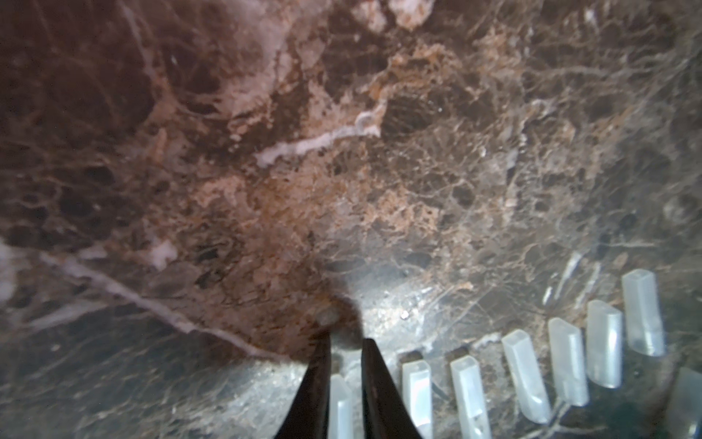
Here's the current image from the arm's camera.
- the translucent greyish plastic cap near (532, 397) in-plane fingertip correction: 8.8 cm right, then 3.6 cm down
